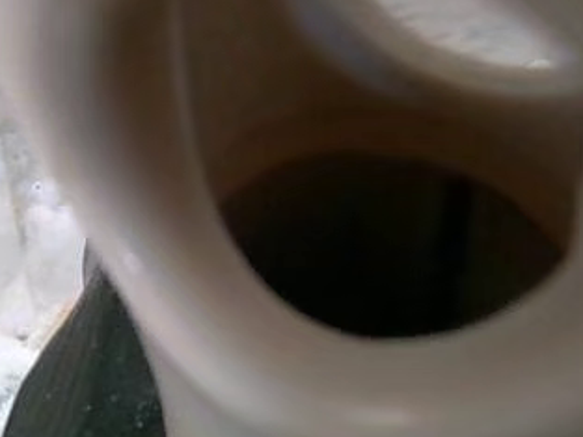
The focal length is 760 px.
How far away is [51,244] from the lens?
42.74 inches

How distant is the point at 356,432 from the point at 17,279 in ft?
3.488

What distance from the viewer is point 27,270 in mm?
1054

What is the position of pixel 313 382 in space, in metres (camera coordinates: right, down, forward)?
(0.002, 0.013, 0.060)

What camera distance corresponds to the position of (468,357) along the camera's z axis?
0.064m

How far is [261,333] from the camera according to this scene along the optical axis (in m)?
0.061

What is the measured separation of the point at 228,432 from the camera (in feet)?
0.200

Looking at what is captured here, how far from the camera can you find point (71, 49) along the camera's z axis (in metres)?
0.092

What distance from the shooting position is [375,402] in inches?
2.36

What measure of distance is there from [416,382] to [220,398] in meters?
0.016

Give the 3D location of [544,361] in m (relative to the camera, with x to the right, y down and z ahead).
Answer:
(0.021, 0.012, 0.067)

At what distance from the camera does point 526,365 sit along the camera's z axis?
6.6 cm

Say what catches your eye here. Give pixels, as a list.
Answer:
- pale brush handle [371,199]
